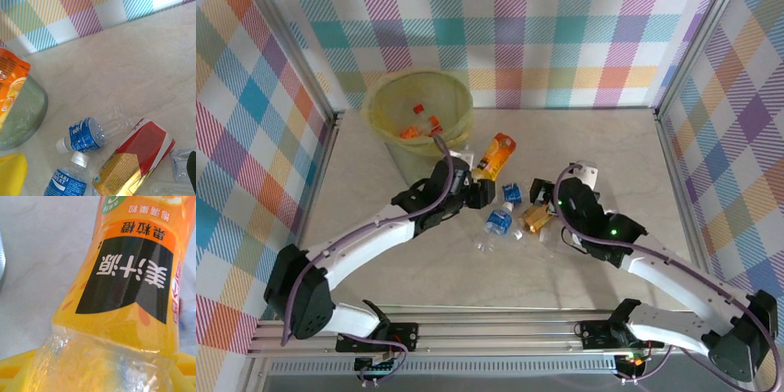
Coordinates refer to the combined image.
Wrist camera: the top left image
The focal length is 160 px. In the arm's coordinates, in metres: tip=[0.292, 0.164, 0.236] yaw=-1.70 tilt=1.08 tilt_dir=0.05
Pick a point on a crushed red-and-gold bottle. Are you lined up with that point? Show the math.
Crushed red-and-gold bottle: pixel (133, 158)
Going straight down, the gripper lands at: (149, 191)
Error right in the picture ≈ -0.010 m
Error up in the picture ≈ 0.041 m
Picture right, in the arm's axes = (cos(yaw), sin(yaw)) = (cos(-1.70), sin(-1.70)) = (-0.129, -0.992)
Picture up, in the arm's axes = (-sin(yaw), cos(yaw)) = (0.992, -0.129)
Move = error right × picture right + error up × picture up = -0.010 × (-0.129, -0.992) + 0.041 × (0.992, -0.129) = (0.042, 0.005) m
Goal = tip + move = (0.292, 0.164) + (0.042, 0.005) = (0.334, 0.169) m
Distance to move = √(0.042² + 0.005²) = 0.042 m
Lined up (within 0.02 m)? 0.042 ≥ 0.02, so no
